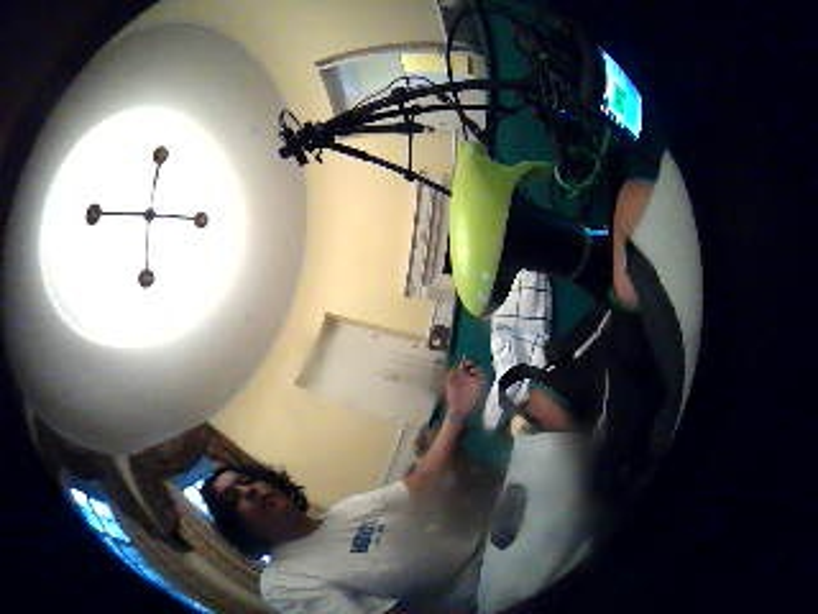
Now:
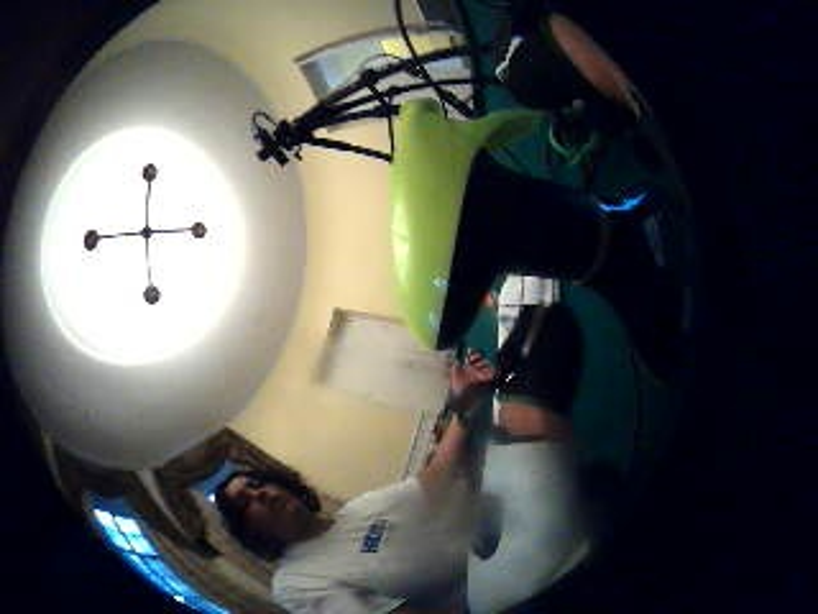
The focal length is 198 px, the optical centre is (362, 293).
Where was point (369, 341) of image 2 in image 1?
[356, 348]
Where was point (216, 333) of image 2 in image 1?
[205, 325]
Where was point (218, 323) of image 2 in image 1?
[208, 315]
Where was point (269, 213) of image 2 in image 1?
[272, 211]
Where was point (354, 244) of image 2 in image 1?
[352, 250]
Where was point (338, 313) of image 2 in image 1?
[328, 317]
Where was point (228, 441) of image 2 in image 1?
[207, 436]
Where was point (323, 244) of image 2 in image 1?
[321, 247]
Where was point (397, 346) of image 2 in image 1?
[384, 356]
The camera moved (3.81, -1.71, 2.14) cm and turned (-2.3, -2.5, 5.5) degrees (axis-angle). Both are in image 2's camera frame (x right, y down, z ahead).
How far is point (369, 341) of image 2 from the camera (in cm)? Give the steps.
Match in image 1: (356, 348)
Lens distortion: small
Corrected for the turn = (356, 348) rotated by (2.3, 2.5, -5.5) degrees = (370, 339)
Shift in y = 339 − 341 = -2 px, too small to triangulate
Depth by eye ≈ 383.2 cm
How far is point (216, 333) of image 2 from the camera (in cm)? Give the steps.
Match in image 1: (205, 325)
Lens distortion: too large to triangulate
Depth by eye ≈ 259.1 cm
